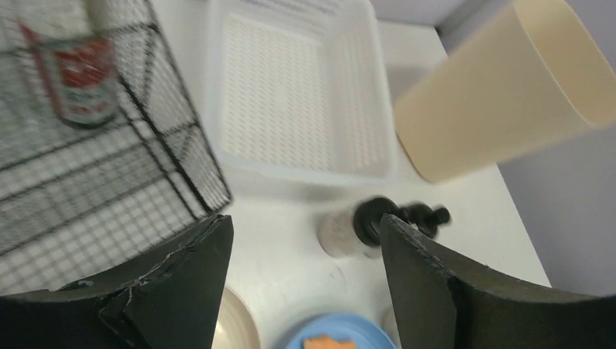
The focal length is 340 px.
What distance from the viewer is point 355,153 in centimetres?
52.2

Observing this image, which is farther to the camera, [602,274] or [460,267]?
[602,274]

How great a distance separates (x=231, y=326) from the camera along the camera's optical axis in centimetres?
38.7

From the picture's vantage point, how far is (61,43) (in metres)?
0.249

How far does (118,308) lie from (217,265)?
2.60 inches

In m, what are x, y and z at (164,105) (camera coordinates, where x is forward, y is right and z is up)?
(0.451, -0.192, 0.091)

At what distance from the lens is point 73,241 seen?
35.4 centimetres

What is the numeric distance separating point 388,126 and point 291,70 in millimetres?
202

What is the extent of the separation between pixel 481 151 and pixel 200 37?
469mm

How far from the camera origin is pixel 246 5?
0.551m

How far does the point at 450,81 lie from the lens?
0.521 metres

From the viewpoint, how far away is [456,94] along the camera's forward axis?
517 mm

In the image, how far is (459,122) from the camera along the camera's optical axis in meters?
0.526

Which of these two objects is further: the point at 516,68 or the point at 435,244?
the point at 516,68

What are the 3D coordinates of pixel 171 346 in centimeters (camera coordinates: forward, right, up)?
(8.4, -3.5, -4.4)

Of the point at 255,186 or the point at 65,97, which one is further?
the point at 255,186

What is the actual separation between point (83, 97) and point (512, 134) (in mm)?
521
